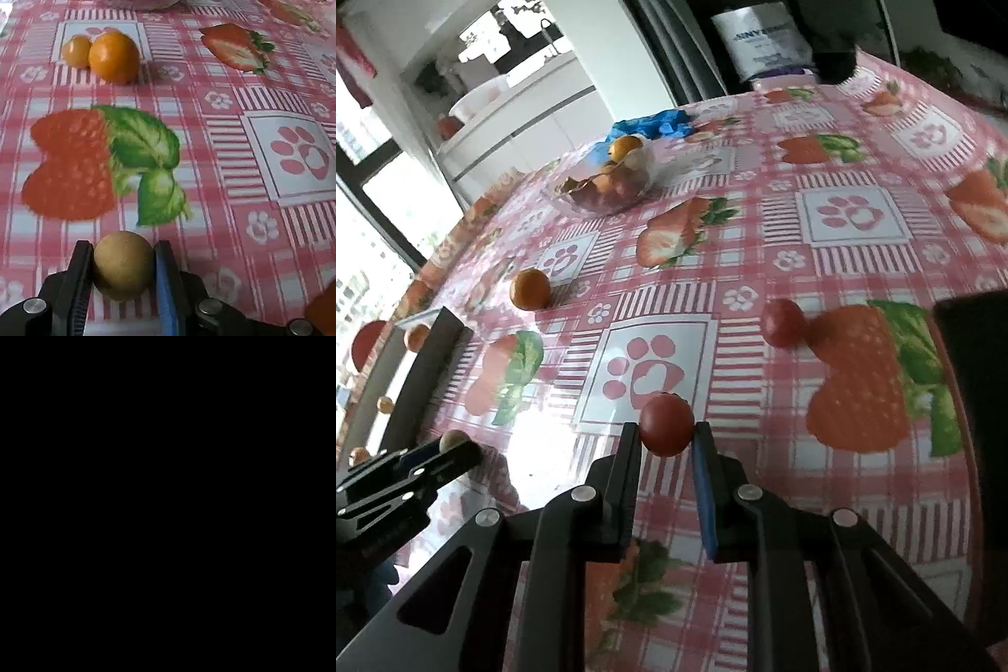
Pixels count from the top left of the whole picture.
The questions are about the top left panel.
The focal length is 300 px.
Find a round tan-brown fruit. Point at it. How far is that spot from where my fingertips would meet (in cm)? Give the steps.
Where the fingertips would meet: pixel (123, 250), depth ≈ 13.1 cm
Round tan-brown fruit: pixel (123, 266), depth ≈ 10.2 cm
Ahead = object depth - fingertip depth = 10.2 - 13.1 = -2.9 cm
Right of the fingertips ≈ 0.0 cm
Down from the fingertips ≈ -0.2 cm
Total distance = √(ahead² + right² + down²) = √((-2.9)² + 0.0² + (-0.2)²) = 2.9 cm
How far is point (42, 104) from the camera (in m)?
0.179
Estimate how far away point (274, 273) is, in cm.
12.7
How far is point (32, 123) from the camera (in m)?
0.170
